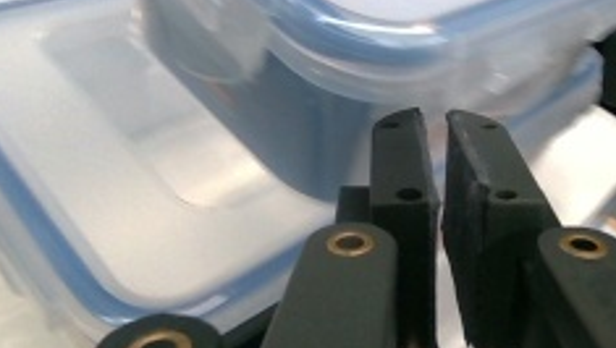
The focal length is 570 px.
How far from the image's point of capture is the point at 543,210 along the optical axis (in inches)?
3.00

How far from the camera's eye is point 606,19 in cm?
15.5

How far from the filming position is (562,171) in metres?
0.26

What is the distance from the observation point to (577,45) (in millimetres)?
155
